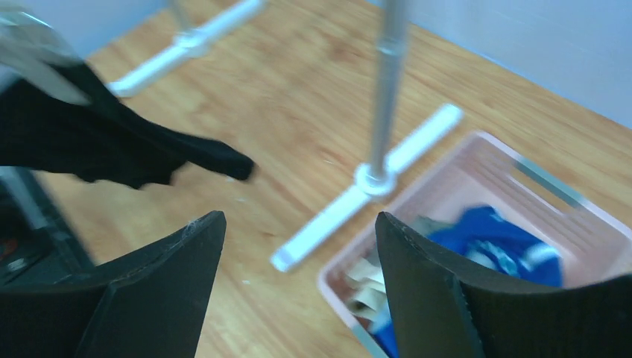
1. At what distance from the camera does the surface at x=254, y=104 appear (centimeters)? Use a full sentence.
The camera is separated from the surface at x=254, y=104 by 58.3 centimeters.
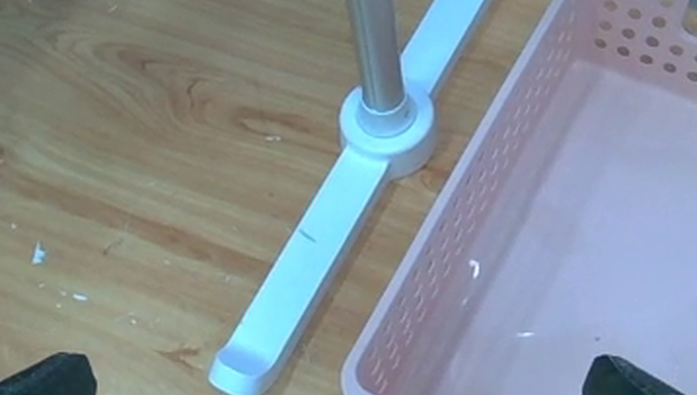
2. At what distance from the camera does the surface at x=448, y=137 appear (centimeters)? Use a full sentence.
The camera is separated from the surface at x=448, y=137 by 51.7 centimeters.
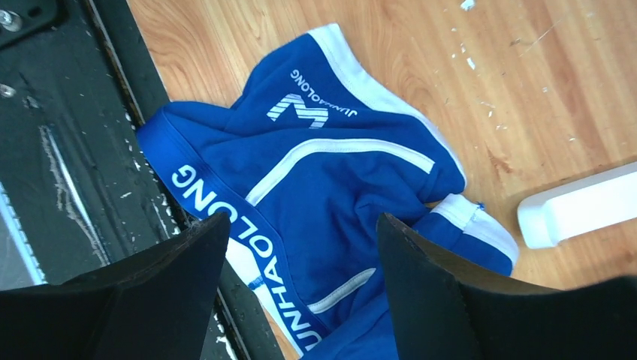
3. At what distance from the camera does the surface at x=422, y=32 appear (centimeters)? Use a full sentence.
The camera is separated from the surface at x=422, y=32 by 22.5 centimeters.
